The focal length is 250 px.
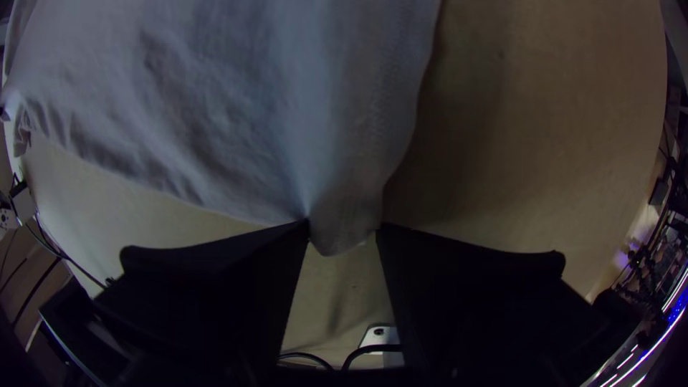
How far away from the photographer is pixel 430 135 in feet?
0.32

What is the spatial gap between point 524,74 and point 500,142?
0.113 feet

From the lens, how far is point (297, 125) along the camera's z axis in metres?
0.09

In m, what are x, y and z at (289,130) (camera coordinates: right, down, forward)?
(-0.021, -0.013, 0.094)

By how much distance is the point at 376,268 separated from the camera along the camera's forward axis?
0.416ft

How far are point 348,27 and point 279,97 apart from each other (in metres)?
0.04

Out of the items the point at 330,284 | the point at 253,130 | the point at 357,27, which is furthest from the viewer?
the point at 330,284

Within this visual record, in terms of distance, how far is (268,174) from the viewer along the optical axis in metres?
0.10

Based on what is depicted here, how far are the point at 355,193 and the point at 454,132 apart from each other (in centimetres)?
4.9

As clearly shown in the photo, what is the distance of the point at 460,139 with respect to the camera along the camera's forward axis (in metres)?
0.10

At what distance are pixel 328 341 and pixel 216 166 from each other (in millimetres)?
165

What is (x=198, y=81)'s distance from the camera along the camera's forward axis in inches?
3.39

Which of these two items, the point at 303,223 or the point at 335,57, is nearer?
the point at 335,57

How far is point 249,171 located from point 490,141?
108mm

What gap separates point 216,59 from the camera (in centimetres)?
8.3

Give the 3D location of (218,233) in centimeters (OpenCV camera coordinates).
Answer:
(-6.8, 3.8, 11.8)

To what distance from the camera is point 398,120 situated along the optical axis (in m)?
0.09

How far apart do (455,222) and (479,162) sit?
0.03 meters

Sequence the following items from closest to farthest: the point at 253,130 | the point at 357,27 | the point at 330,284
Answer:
the point at 357,27 < the point at 253,130 < the point at 330,284

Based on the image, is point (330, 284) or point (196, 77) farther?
point (330, 284)

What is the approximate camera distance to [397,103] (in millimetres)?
86

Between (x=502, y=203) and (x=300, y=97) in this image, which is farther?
(x=502, y=203)

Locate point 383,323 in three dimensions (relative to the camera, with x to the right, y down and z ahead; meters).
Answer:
(0.029, 0.116, 0.149)
